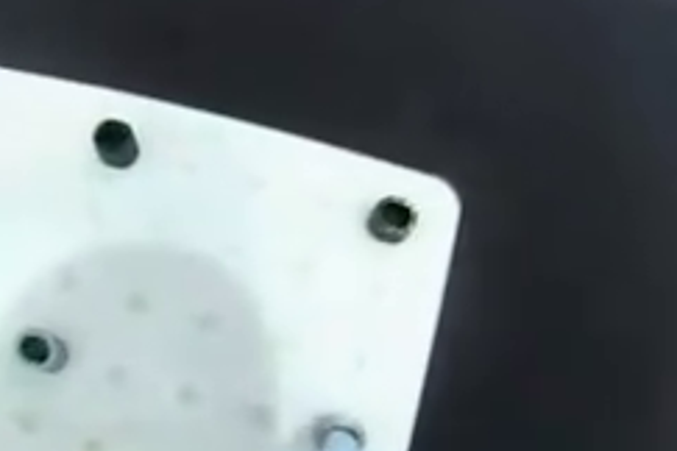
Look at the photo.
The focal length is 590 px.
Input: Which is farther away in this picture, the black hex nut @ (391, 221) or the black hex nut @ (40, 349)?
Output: black hex nut @ (391, 221)
